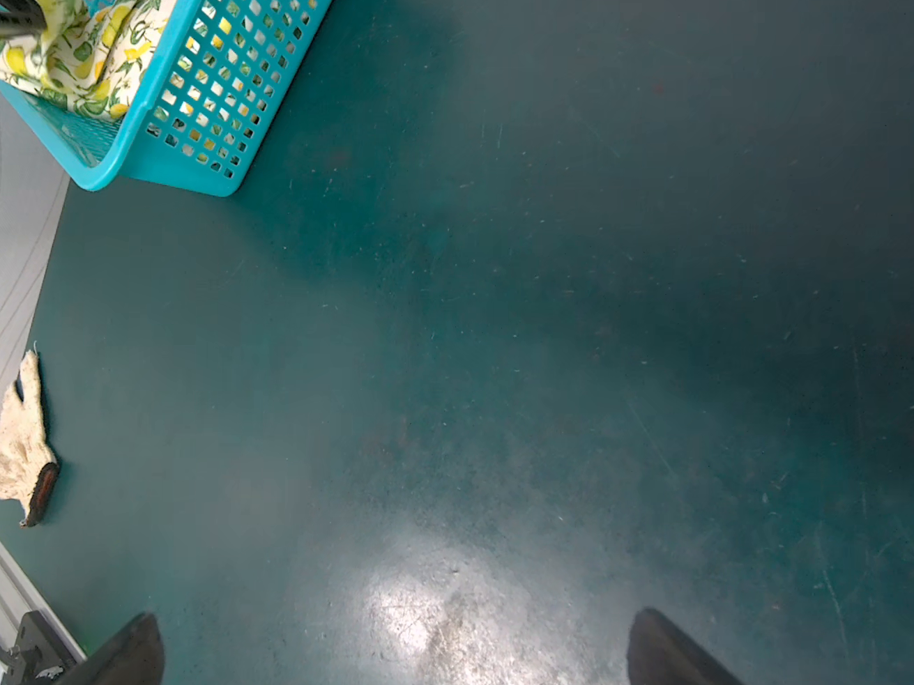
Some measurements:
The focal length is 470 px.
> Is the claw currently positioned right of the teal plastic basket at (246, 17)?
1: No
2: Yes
2
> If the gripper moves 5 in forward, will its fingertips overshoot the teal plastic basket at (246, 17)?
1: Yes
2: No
2
